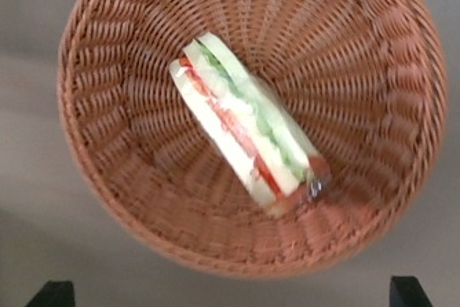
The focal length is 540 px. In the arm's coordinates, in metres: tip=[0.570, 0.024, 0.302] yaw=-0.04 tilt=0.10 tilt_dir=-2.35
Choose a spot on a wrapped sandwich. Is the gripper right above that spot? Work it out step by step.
Wrapped sandwich: pixel (244, 125)
Spot straight below the gripper: (274, 71)
Error right in the image ~ -0.018 m
Error up in the image ~ -0.023 m
Image right, in the arm's axes = (cos(yaw), sin(yaw)) = (cos(-0.04), sin(-0.04)) = (0.999, -0.040)
Image up, in the arm's axes = (-sin(yaw), cos(yaw)) = (0.040, 0.999)
Move = error right * image right + error up * image up = -0.018 * (0.999, -0.040) + (-0.023) * (0.040, 0.999) = (-0.019, -0.022) m
Target = tip + move = (0.570, 0.024) + (-0.019, -0.022) = (0.551, 0.002) m
Length of the move = sqrt((-0.019)**2 + (-0.022)**2) = 0.029 m
Lined up (within 0.02 m)? 0.029 >= 0.02, so no
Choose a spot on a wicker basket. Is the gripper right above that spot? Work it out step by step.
Wicker basket: pixel (120, 15)
Spot straight below the gripper: (274, 71)
Error right in the image ~ -0.120 m
Error up in the image ~ 0.049 m
Image right, in the arm's axes = (cos(yaw), sin(yaw)) = (cos(-0.04), sin(-0.04)) = (0.999, -0.040)
Image up, in the arm's axes = (-sin(yaw), cos(yaw)) = (0.040, 0.999)
Move = error right * image right + error up * image up = -0.120 * (0.999, -0.040) + 0.049 * (0.040, 0.999) = (-0.118, 0.054) m
Target = tip + move = (0.570, 0.024) + (-0.118, 0.054) = (0.452, 0.078) m
Length of the move = sqrt((-0.118)**2 + 0.054**2) = 0.130 m
Lined up (within 0.02 m)? 0.130 >= 0.02, so no
